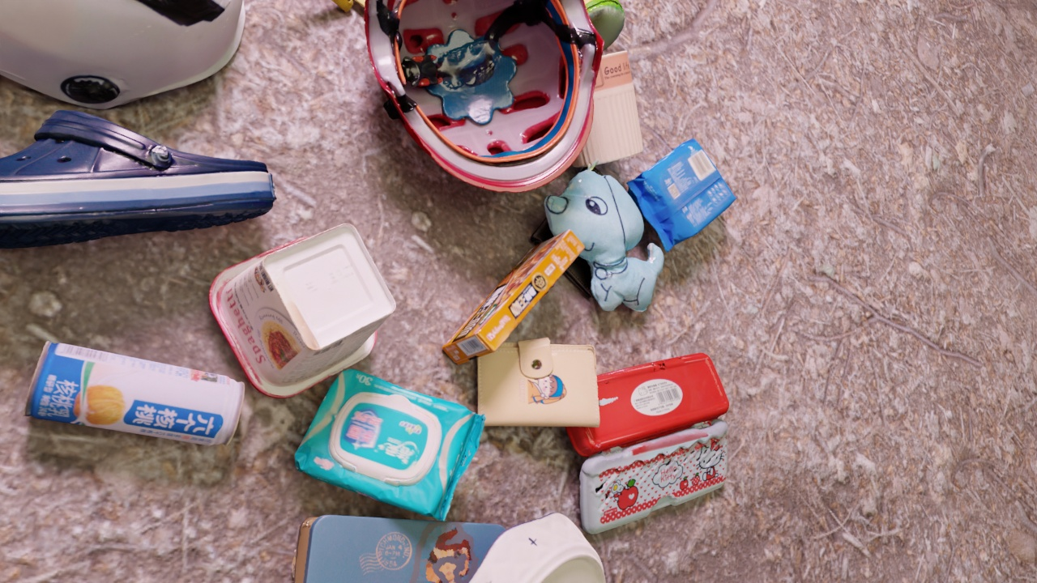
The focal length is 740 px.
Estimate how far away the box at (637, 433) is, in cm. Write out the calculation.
Endpoints: (570, 440), (728, 401)
Actual size ≈ 16.8 cm
Apparent size = sqrt((728 - 570)^2 + (440 - 401)^2) = 163 px
Distance from the camera = focal length * actual size / apparent size = 740 * 16.8 / 163 = 76.3 cm
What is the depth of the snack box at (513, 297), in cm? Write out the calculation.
Endpoints: (572, 231), (456, 363)
Actual size ≈ 16.6 cm
Apparent size = sqrt((572 - 456)^2 + (363 - 231)^2) = 176 px
Distance from the camera = focal length * actual size / apparent size = 740 * 16.6 / 176 = 69.8 cm
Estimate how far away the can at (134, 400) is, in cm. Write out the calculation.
Endpoints: (33, 377), (239, 418)
Actual size ≈ 15.2 cm
Apparent size = sqrt((239 - 33)^2 + (418 - 377)^2) = 210 px
Distance from the camera = focal length * actual size / apparent size = 740 * 15.2 / 210 = 53.6 cm
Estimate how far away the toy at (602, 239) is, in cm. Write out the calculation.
Endpoints: (569, 182), (649, 305)
Actual size ≈ 15.3 cm
Apparent size = sqrt((649 - 569)^2 + (305 - 182)^2) = 147 px
Distance from the camera = focal length * actual size / apparent size = 740 * 15.3 / 147 = 77.0 cm
